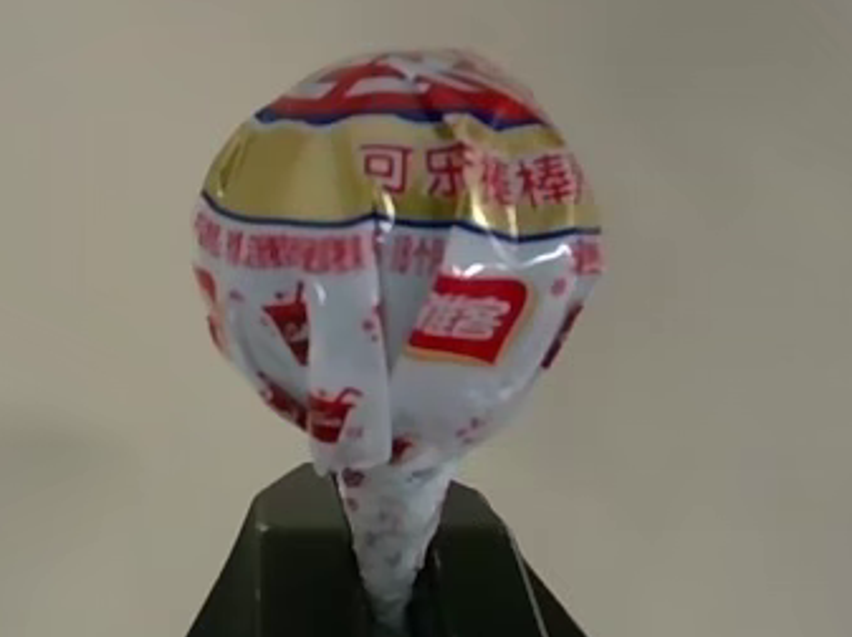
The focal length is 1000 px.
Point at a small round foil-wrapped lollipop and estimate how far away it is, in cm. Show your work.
Location: (398, 251)
Edge pixels: (274, 411), (600, 237)
Size in pixels = sqrt((600 - 274)**2 + (411 - 237)**2) = 370 px
Real size ~ 2.7 cm
Depth = focal length * real size / size in pixels = 1000 * 2.7 / 370 = 7.3 cm
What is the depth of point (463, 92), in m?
0.071
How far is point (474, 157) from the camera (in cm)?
6.9
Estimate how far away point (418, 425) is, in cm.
6.9
